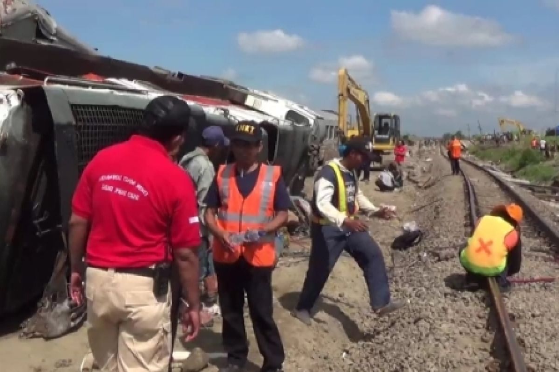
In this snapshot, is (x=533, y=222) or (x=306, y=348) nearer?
(x=306, y=348)

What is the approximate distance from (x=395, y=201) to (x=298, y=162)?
27.0ft

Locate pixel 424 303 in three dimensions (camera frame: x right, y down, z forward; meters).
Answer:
(1.52, 1.23, 7.87)

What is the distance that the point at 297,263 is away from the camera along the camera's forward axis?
9547 millimetres

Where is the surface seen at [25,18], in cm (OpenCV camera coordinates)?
(-368, -243, 1088)

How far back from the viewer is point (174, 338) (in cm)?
509

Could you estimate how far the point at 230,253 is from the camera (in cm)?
512

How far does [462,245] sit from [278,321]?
505 centimetres

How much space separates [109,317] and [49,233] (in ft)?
8.54

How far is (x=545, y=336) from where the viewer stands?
6.74 meters

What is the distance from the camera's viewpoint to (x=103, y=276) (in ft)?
11.5

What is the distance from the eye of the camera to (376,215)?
6.77 m

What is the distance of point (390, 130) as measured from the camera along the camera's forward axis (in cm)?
3500

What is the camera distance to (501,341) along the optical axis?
21.5ft

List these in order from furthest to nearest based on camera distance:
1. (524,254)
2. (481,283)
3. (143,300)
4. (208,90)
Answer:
1. (208,90)
2. (524,254)
3. (481,283)
4. (143,300)

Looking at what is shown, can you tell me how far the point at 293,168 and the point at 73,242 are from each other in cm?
987

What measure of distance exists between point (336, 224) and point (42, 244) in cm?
241

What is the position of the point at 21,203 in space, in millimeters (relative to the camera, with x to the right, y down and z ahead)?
(-1910, 134, 5564)

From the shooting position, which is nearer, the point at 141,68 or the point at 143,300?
the point at 143,300

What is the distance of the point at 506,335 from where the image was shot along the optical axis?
6.39m

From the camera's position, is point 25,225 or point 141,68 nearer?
point 25,225

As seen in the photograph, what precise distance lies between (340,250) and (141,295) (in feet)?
11.6

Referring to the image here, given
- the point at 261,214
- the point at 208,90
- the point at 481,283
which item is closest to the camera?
the point at 261,214
